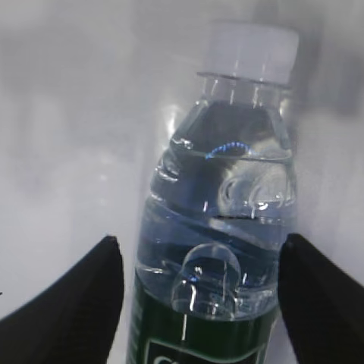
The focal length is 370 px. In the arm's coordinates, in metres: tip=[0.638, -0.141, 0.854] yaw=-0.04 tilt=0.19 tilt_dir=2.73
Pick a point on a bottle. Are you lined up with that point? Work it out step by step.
Bottle: at (219, 204)
Going straight down, the gripper lands at: (197, 245)
Error right in the image ~ 0.006 m
Error up in the image ~ 0.011 m
Image right, in the arm's axes = (cos(yaw), sin(yaw)) = (cos(-0.04), sin(-0.04)) = (0.999, -0.040)
Image up, in the arm's axes = (-sin(yaw), cos(yaw)) = (0.040, 0.999)
Move = error right * image right + error up * image up = 0.006 * (0.999, -0.040) + 0.011 * (0.040, 0.999) = (0.006, 0.011) m
New position = tip + move = (0.638, -0.141) + (0.006, 0.011) = (0.644, -0.130) m
Distance to move = sqrt(0.006**2 + 0.011**2) = 0.013 m
Lined up (within 0.02 m)? 0.013 < 0.02, so yes
